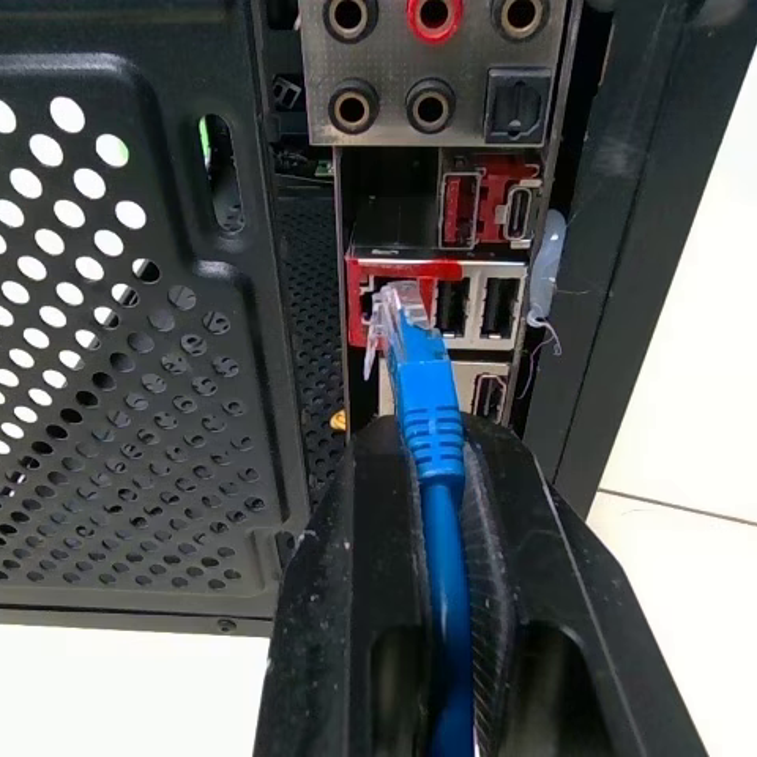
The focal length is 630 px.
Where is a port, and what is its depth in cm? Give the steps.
Position in the image: (451, 292)
Edge pixels: (449, 337), (453, 281)
Span in the image = sqrt((453 - 449)**2 + (337 - 281)**2) = 56 px
Real span ~ 1.2 cm
Depth = focal length * real span / span in the image = 630 * 1.2 / 56 = 13.5 cm
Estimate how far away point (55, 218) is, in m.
0.111
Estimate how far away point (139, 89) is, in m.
0.098
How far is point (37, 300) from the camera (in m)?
0.123
